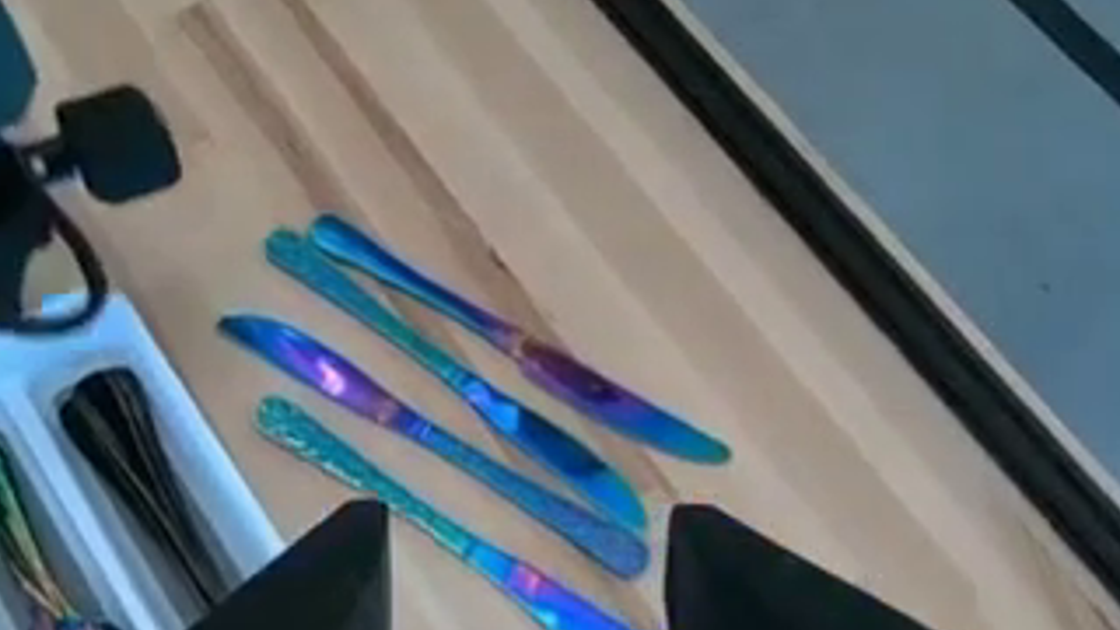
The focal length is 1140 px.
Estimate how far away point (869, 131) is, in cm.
154.4
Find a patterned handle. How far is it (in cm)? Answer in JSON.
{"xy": [288, 253], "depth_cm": 56.1}
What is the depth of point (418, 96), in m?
0.608
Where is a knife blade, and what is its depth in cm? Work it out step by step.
Pixel: (554, 369)
Edges: (312, 227), (716, 464)
Apparent span = √((716 − 312)² + (464 − 227)²) = 468 px
Actual span ≈ 22.7 cm
Depth = focal length × actual span / apparent span = 1140 × 22.7 / 468 = 55.3 cm
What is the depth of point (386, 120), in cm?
60.0
